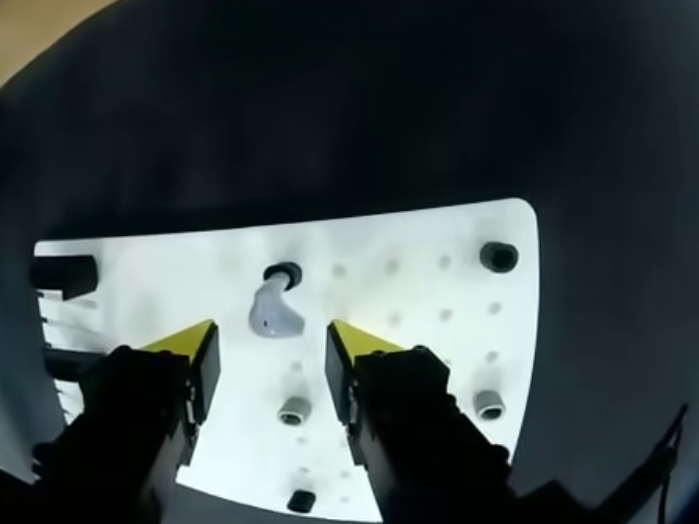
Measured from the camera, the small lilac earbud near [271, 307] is 9.9 centimeters away.
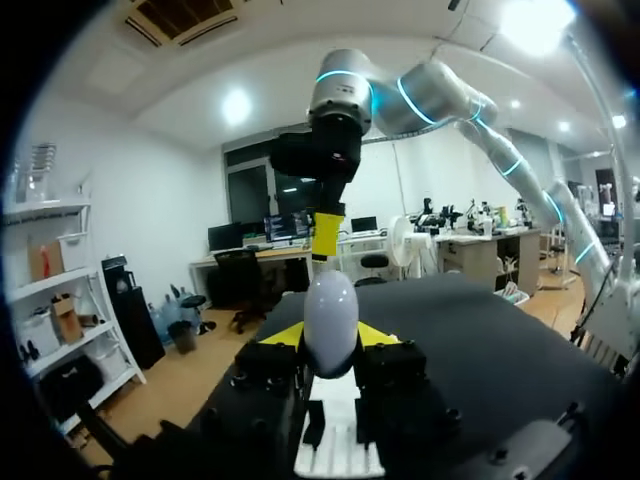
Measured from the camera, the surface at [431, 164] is 258.6 centimeters away.
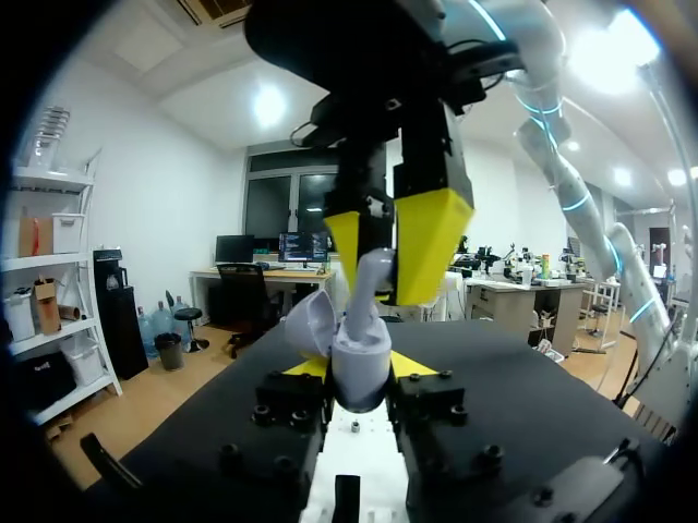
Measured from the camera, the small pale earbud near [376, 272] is 7.6 centimeters away.
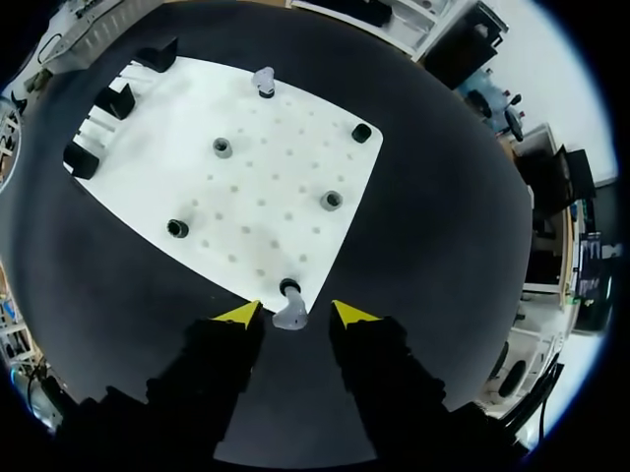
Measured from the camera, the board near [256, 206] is 13.1 centimeters away.
